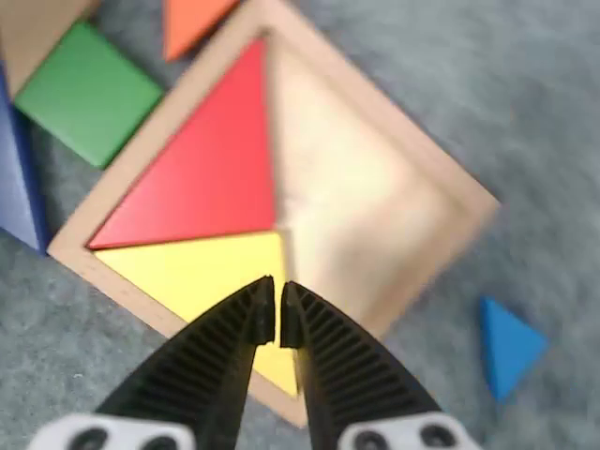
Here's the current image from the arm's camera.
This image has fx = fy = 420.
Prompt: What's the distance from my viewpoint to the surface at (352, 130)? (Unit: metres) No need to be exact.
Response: It's about 0.16 m away.

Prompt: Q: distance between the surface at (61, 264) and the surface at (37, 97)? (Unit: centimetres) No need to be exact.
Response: About 6 cm.

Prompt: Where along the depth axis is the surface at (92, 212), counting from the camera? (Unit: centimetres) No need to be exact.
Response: Estimated at 15 cm.

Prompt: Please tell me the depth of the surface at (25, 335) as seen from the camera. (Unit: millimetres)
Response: The camera is 166 mm from the surface at (25, 335).

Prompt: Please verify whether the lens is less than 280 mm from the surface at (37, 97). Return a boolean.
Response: True

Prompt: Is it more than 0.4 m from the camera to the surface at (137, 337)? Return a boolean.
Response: False

